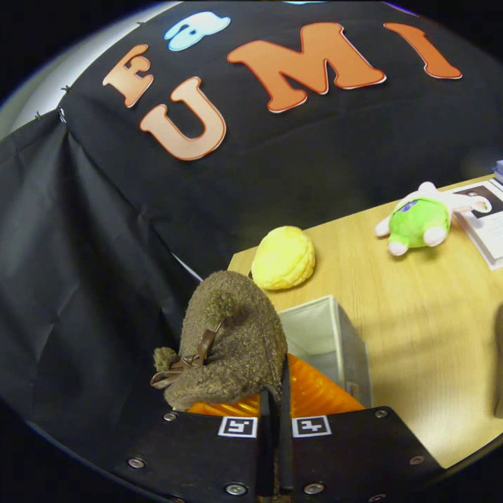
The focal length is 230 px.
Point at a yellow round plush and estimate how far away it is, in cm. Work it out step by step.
Position in the image: (283, 258)
Edges: (251, 266), (314, 250)
Span in the image = √((314 - 251)² + (266 - 250)²) = 65 px
Physical span ≈ 14.9 cm
Depth = focal length · physical span / span in the image = 230 · 14.9 / 65 = 52.7 cm
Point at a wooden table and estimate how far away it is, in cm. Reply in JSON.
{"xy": [430, 314], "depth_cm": 31.5}
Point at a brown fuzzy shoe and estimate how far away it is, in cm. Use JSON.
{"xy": [231, 342], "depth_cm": 12.2}
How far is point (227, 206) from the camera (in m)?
0.808
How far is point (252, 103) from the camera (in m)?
0.513
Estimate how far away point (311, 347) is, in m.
0.316
